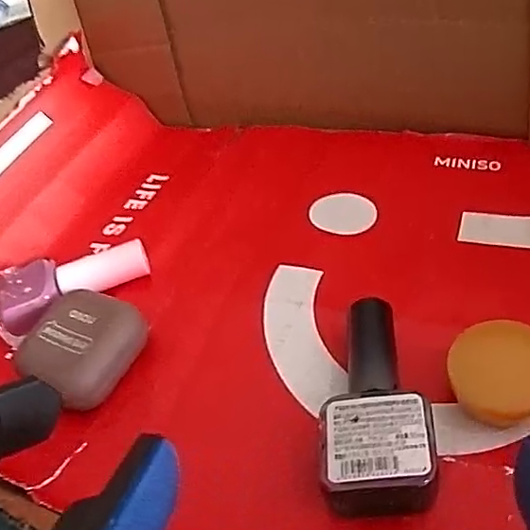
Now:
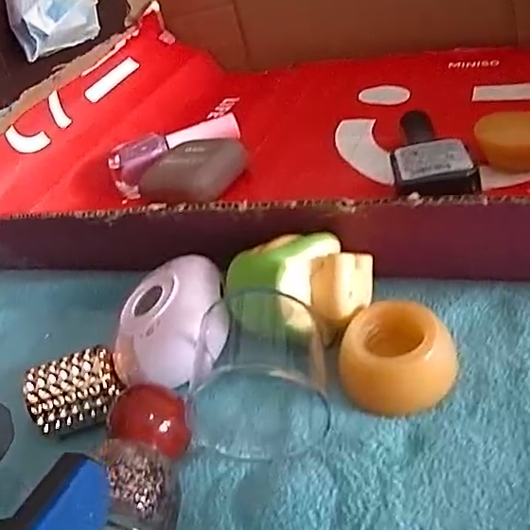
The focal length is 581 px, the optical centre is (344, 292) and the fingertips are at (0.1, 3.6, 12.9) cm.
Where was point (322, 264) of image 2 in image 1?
out of view
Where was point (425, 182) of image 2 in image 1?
[360, 489]
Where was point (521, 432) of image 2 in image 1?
out of view
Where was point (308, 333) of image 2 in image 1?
out of view
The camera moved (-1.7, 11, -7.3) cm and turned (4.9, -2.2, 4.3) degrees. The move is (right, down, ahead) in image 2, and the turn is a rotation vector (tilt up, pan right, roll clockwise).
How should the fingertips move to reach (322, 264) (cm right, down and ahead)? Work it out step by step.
Match in image 1: out of view, so can't triangulate
Depth by eye ≈ 18.2 cm
Right of the camera = (x - centre x) · depth / focal length = (322 - 344) · 18.2 / 581 = -0.7 cm
Down from the camera = (y - centre y) · depth / focal length = (264 - 292) · 18.2 / 581 = -0.9 cm
Offset = (right, down, depth) - fingertips = (-0.7, -0.9, 18.2) - (0.1, 3.6, 12.9) = (-0.8, -4.5, 5.3) cm
If I closed now, would that point be between the fingertips? no
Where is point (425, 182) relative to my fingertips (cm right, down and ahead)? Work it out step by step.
Match in image 1: (360, 489)
Lens distortion: small
Without the rotation = (360, 489) rotated by (-4.9, 2.2, -4.3) degrees = (400, 544)
Parallax in y = 544 - 182 = 362 px
Pixels from centre = 544 - 292 = 252 px
Depth = (focal length · move down - pixels from centre · move ahead) / parallax = (581 · 11 - 252 · (-7.3)) / 362 = (6391 - (-1839.6)) / 362 = 8230.6 / 362 = 22.7 cm
Right of the camera = (x - centre x) · depth / focal length = (425 - 344) · 22.7 / 581 = 3.2 cm
Down from the camera = (y - centre y) · depth / focal length = (182 - 292) · 22.7 / 581 = -4.3 cm
Offset = (right, down, depth) - fingertips = (3.2, -4.3, 22.7) - (0.1, 3.6, 12.9) = (3.1, -7.9, 9.8) cm
If I closed now, would that point be between the fingertips? no
